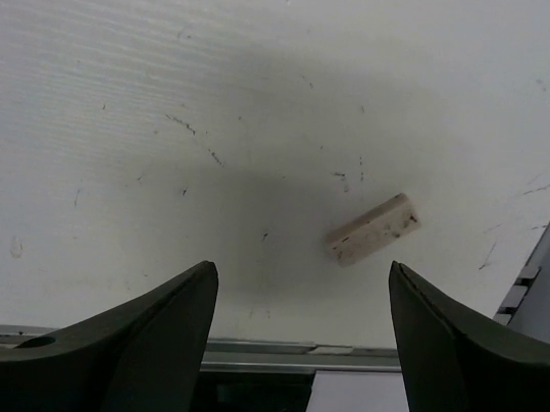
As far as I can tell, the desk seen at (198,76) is 0.182 m from the camera.
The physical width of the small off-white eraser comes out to 0.022 m.
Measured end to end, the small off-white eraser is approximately 0.054 m.
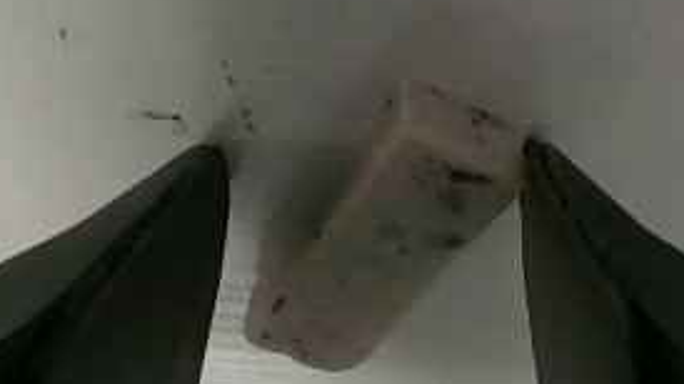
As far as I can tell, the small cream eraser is 0.142 m from the camera.
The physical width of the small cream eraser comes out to 0.020 m.
